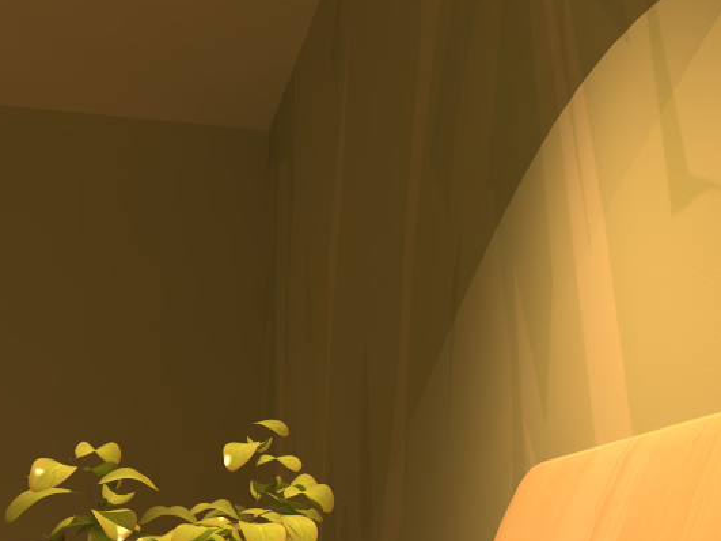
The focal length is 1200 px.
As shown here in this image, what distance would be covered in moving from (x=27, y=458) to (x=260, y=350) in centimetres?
86

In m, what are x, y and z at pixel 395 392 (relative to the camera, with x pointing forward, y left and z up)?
(2.32, -0.07, -0.23)

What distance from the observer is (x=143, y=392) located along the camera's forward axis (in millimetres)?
4136

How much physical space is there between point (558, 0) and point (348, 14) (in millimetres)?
1526

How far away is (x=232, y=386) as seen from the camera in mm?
4207

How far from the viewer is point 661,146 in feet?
4.12

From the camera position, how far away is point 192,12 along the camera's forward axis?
3.60m

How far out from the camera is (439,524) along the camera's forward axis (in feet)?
6.44

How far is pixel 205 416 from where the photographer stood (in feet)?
13.7

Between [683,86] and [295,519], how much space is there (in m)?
0.61

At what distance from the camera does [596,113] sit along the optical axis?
1434 mm

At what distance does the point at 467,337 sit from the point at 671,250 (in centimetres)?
69

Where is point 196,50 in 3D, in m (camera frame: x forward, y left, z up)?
(3.84, 0.51, 0.68)

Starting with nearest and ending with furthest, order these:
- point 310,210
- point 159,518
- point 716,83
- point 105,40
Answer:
point 716,83 < point 310,210 < point 105,40 < point 159,518

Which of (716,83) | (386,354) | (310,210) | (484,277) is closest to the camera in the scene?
(716,83)

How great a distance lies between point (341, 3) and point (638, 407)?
2103 millimetres

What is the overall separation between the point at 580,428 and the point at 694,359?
11.3 inches

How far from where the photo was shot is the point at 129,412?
4109 millimetres

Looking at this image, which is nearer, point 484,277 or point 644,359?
point 644,359

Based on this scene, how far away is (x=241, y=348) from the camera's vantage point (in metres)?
4.25

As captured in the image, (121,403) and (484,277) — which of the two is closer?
(484,277)

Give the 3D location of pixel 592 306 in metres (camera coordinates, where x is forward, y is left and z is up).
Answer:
(1.40, -0.27, -0.04)

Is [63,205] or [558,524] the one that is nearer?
[558,524]
